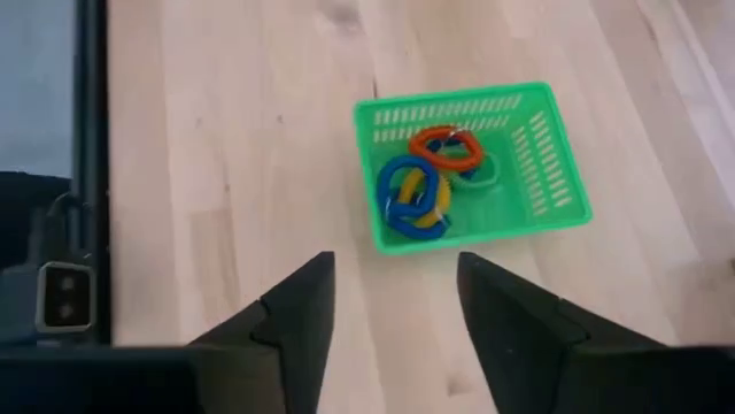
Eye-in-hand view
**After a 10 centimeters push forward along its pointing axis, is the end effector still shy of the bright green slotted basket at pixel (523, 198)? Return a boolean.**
true

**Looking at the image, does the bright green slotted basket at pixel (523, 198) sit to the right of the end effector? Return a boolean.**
true

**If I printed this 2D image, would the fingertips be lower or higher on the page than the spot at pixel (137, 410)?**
higher

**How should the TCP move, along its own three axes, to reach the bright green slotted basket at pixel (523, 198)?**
right 12.2 centimeters / down 4.9 centimeters / forward 20.1 centimeters

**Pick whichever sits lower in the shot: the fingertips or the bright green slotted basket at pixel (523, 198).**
the fingertips

